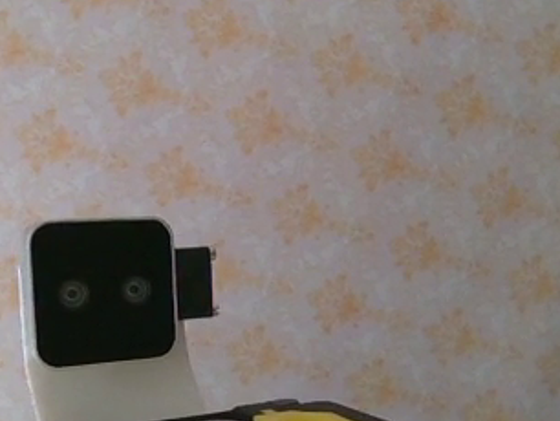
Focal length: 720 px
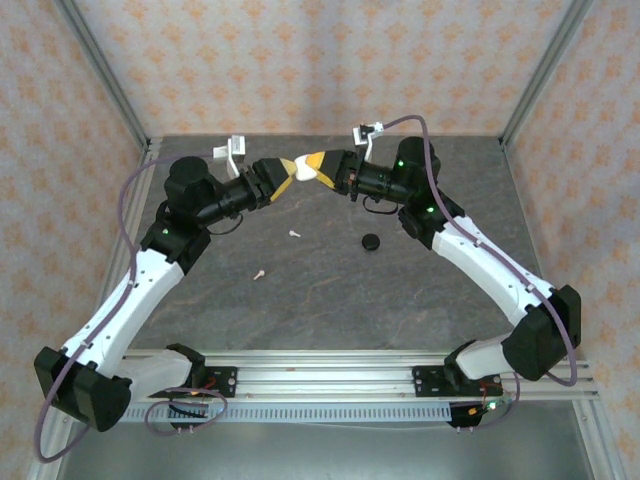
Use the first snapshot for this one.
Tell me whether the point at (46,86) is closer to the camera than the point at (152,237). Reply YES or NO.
NO
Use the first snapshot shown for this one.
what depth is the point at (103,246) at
199 millimetres
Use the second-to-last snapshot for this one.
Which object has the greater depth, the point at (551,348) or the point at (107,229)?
the point at (551,348)
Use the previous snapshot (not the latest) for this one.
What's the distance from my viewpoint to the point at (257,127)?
685 millimetres
